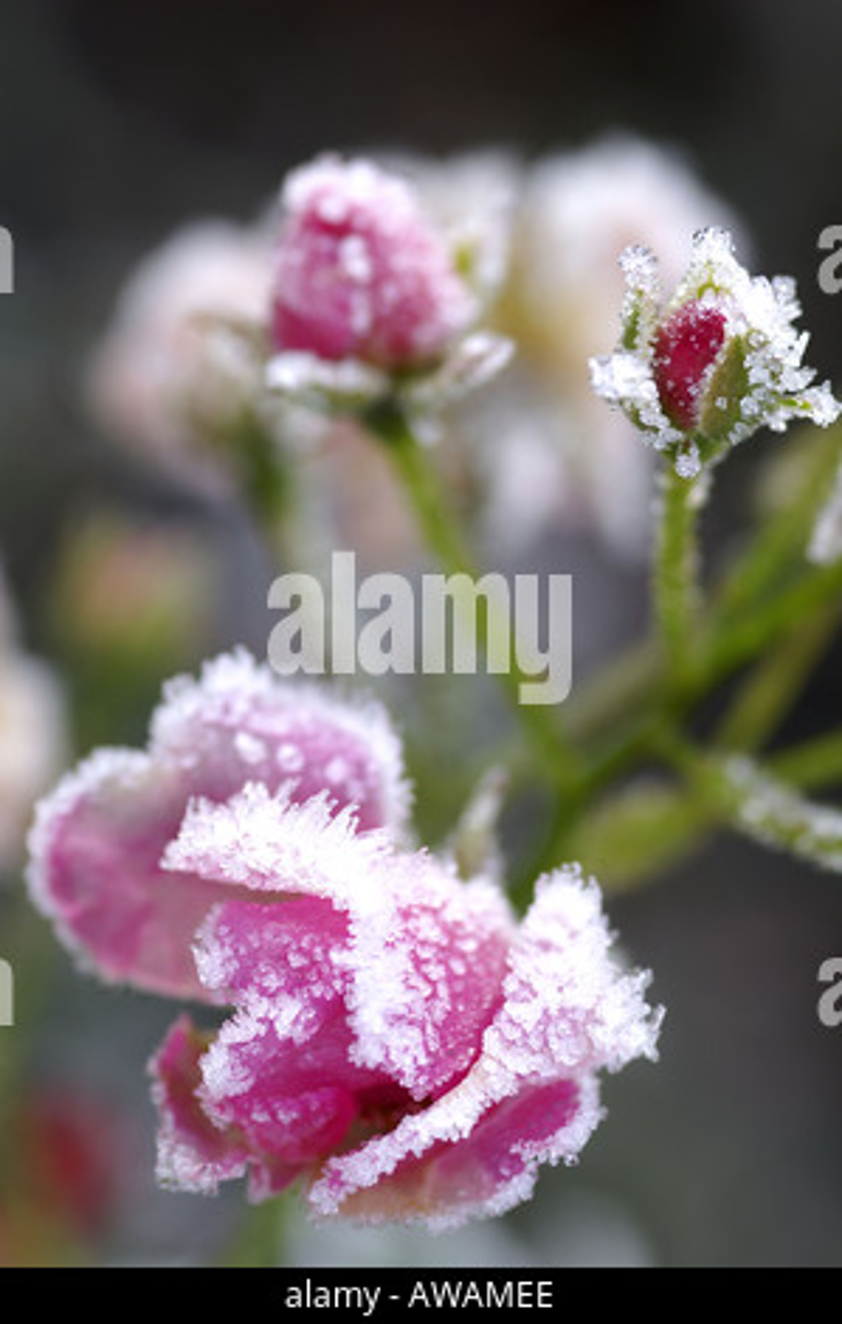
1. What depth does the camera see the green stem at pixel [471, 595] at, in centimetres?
20.7 cm.
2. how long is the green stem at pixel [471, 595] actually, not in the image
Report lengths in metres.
0.030 m.
